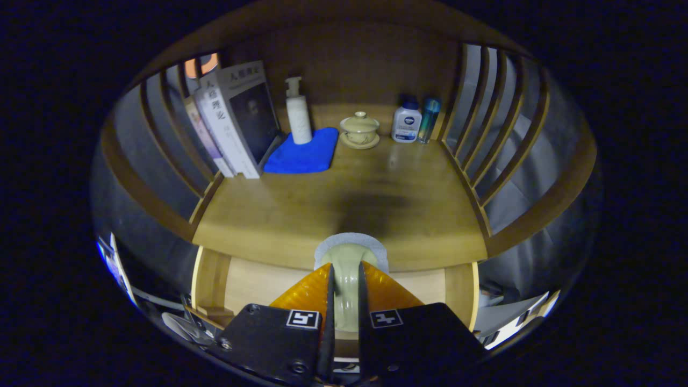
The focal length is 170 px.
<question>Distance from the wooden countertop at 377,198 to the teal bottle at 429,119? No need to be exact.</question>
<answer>roughly 257 millimetres</answer>
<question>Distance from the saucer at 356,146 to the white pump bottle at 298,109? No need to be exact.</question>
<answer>roughly 157 millimetres</answer>
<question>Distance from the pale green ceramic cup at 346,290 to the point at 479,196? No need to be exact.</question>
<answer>roughly 303 millimetres</answer>
